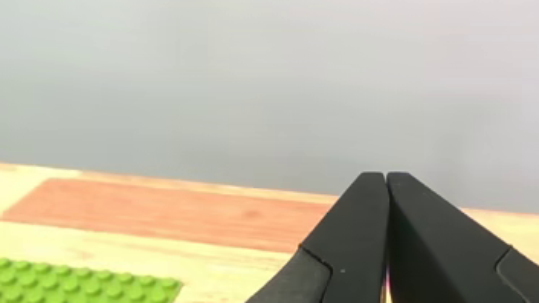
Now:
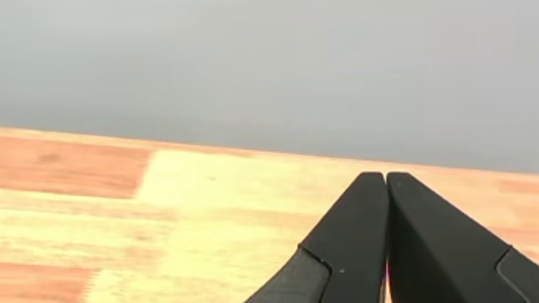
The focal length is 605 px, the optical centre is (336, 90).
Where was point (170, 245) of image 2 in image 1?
out of view
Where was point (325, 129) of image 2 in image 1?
[496, 168]
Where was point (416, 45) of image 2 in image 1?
out of view
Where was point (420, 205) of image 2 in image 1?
on the gripper
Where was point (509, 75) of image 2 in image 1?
out of view
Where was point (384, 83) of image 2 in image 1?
out of view
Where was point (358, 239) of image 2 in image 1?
on the gripper
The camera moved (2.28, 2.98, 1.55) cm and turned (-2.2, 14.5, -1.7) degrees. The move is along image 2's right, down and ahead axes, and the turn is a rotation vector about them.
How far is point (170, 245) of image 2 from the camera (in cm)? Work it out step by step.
In image 1: out of view, so can't triangulate
Estimated depth ≈ 39.6 cm
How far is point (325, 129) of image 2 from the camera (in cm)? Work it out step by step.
In image 1: (496, 168)
Lens distortion: small
Corrected for the turn = (496, 168) rotated by (2.2, -14.5, 1.7) degrees = (337, 145)
Shift in y = 145 − 129 = 16 px
Pixels from centre = 145 − 90 = 55 px
Depth = (focal length × move down − pixels from centre × move ahead) / shift = (605 × 2.98 − 55 × 1.55) / 16 = (1802.9 − 85.25) / 16 = 1717.65 / 16 = 107.4 cm
